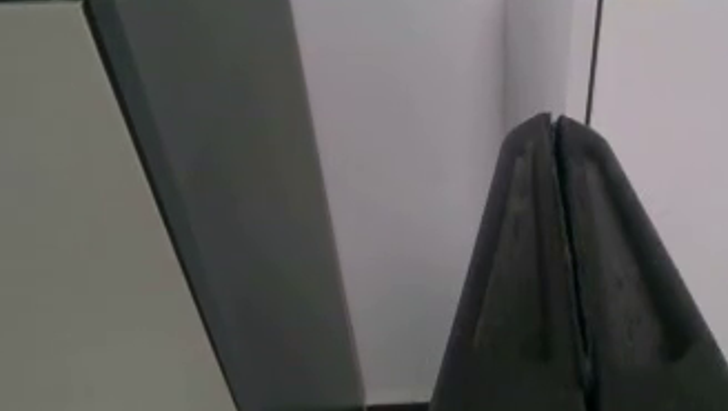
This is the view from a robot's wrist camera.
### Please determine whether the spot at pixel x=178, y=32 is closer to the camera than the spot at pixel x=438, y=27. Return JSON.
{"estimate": true}

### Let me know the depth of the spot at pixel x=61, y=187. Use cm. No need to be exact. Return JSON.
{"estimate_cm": 34}

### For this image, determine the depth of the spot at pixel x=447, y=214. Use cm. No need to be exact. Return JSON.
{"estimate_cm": 69}

